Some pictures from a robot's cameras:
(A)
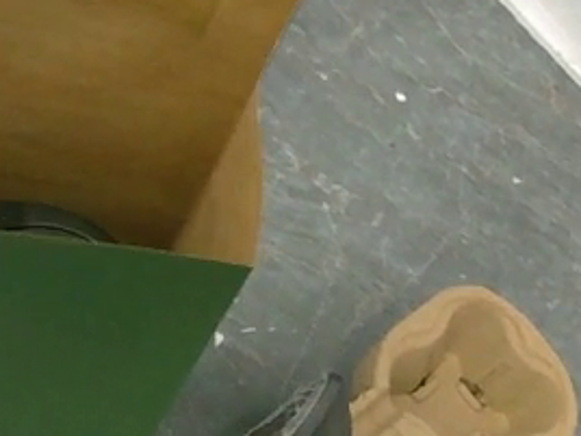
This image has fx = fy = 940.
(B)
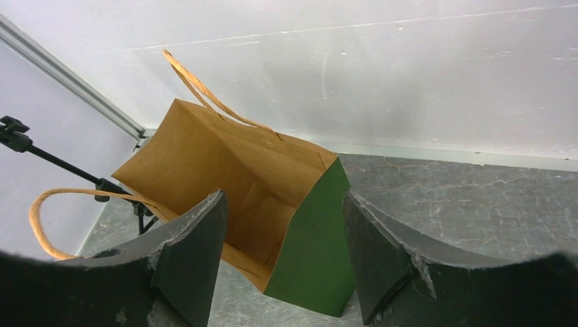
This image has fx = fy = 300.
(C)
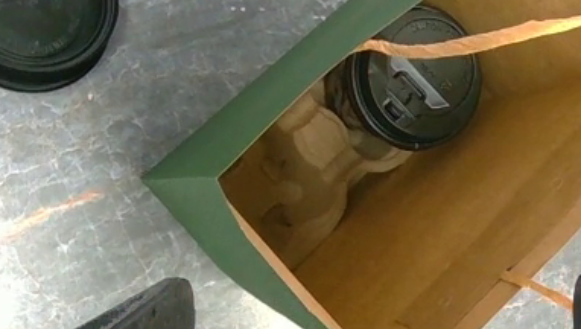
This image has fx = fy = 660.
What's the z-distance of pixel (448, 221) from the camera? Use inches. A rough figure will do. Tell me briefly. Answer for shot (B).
That's 17 inches.

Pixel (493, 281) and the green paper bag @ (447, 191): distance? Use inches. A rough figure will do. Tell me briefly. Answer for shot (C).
Approximately 5 inches.

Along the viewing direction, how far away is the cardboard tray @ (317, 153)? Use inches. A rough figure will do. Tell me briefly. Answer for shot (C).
Roughly 18 inches from the viewpoint.

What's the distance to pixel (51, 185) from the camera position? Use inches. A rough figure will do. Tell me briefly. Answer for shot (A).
16 inches from the camera.

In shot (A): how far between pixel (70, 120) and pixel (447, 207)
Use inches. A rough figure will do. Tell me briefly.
~12 inches

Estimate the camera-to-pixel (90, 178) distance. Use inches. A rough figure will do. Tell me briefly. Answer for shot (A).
It's roughly 16 inches from the lens.

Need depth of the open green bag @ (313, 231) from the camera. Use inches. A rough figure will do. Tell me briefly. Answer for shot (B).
I'd say 10 inches.

